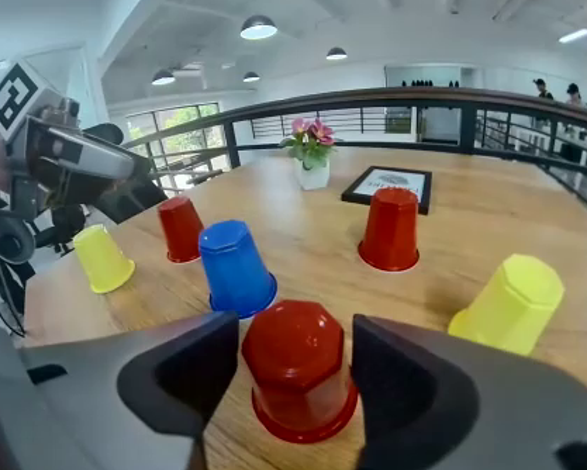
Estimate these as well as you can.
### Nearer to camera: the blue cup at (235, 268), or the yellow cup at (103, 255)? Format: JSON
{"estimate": "blue cup"}

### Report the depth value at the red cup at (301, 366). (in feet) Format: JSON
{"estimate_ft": 0.3}

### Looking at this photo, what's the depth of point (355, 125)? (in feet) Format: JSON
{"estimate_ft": 17.4}

